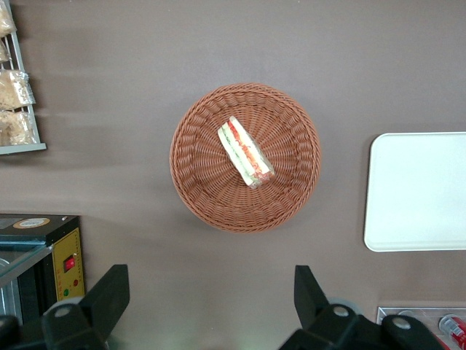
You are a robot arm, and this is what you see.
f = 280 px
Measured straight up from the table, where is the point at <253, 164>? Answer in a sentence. It's 0.122 metres up.
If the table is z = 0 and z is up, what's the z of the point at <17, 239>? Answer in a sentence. Its height is 0.119 metres.
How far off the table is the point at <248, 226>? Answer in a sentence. It's 0.047 metres up.
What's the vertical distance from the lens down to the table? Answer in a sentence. The camera is at 0.599 metres.
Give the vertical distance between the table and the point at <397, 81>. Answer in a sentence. It's 0.000 metres up.
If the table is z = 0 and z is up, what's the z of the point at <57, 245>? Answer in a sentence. Its height is 0.093 metres.
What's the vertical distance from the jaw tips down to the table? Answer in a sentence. The drop is 0.449 metres.
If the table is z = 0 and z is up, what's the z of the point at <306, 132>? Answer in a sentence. It's 0.055 metres up.
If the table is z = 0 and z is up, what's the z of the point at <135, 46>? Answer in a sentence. Its height is 0.000 metres.
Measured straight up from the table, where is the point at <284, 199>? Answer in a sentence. It's 0.030 metres up.
